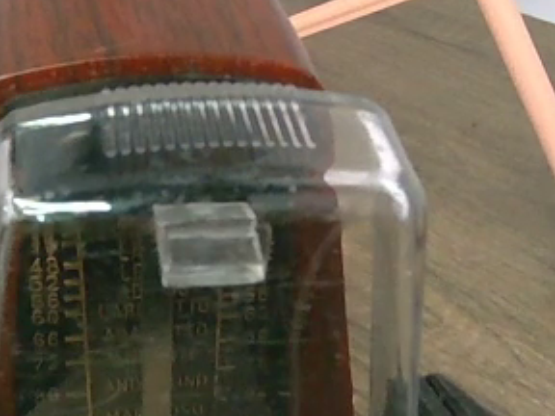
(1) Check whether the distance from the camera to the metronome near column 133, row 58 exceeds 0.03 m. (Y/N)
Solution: Y
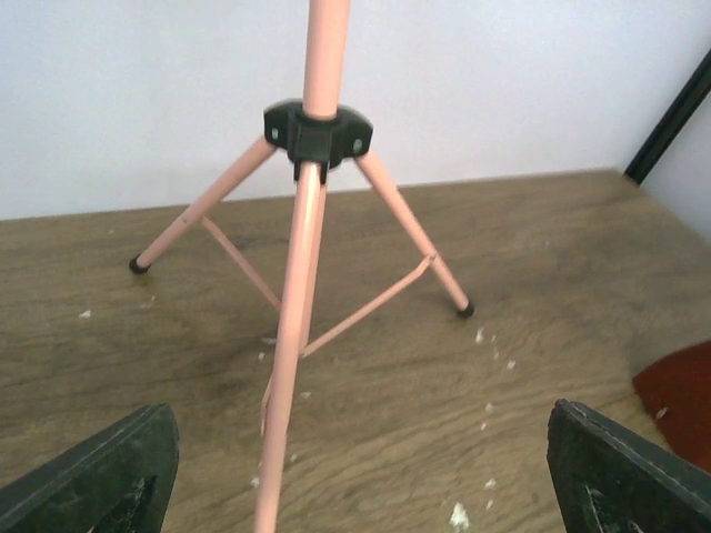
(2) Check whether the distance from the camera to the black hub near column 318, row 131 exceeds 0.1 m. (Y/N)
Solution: Y
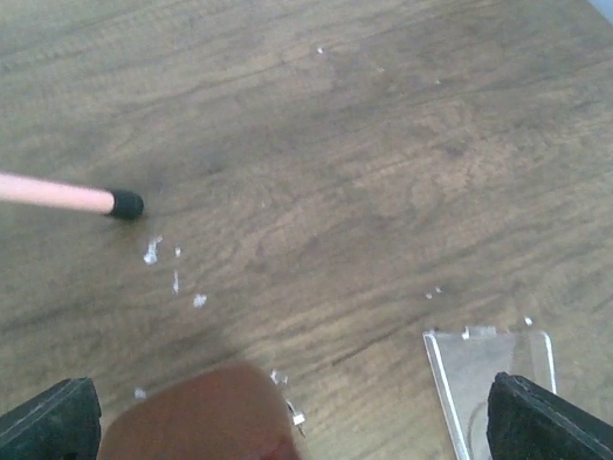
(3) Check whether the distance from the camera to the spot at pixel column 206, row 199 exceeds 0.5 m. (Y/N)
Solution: N
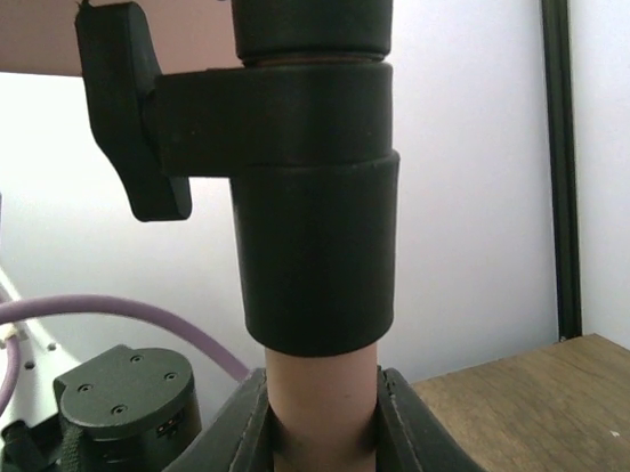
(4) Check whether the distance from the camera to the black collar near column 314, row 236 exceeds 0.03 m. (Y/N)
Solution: Y
